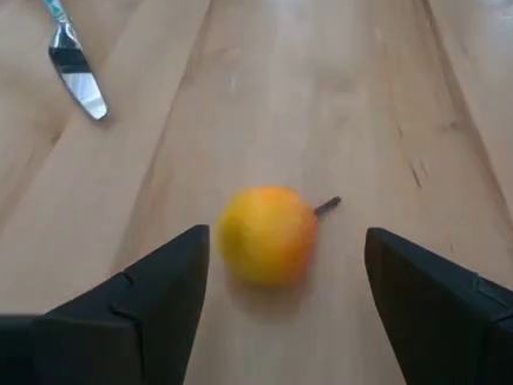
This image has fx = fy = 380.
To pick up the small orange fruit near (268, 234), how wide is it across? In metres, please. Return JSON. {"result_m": 0.033}
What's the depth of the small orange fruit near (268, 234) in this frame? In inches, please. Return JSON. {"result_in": 4.5}
